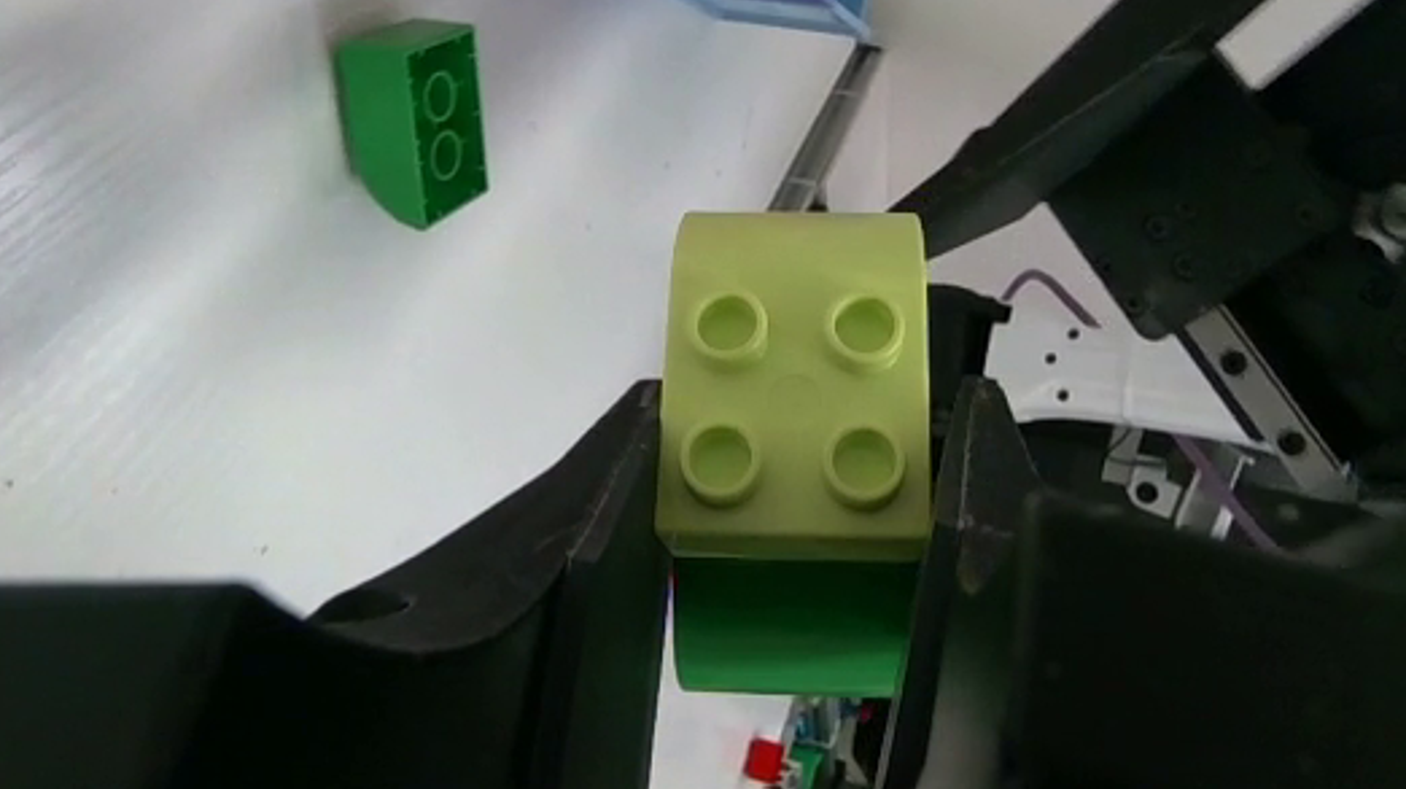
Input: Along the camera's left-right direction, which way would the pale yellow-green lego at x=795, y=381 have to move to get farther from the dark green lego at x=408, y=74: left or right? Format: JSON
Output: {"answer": "right"}
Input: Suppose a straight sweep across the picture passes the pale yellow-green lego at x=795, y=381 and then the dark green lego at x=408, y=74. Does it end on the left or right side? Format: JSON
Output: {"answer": "left"}
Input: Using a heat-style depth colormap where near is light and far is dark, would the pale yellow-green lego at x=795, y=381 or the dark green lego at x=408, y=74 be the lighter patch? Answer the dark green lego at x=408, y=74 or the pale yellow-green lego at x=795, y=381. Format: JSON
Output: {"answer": "the pale yellow-green lego"}
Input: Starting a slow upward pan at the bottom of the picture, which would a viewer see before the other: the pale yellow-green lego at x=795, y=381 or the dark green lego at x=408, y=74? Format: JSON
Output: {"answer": "the pale yellow-green lego"}
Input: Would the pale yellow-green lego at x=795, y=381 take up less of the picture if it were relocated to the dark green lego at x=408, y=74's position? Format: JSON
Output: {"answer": "yes"}
